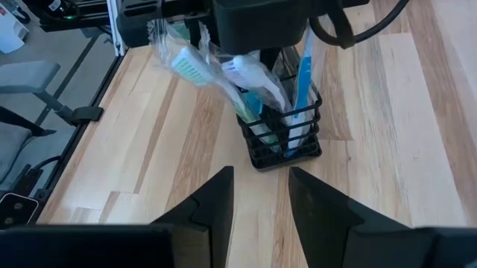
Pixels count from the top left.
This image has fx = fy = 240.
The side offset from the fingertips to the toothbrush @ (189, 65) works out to 3.9 centimetres left.
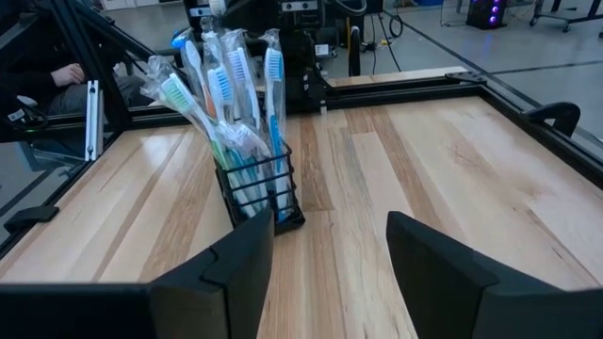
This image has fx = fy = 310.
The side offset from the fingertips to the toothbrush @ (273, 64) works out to 3.8 centimetres left.
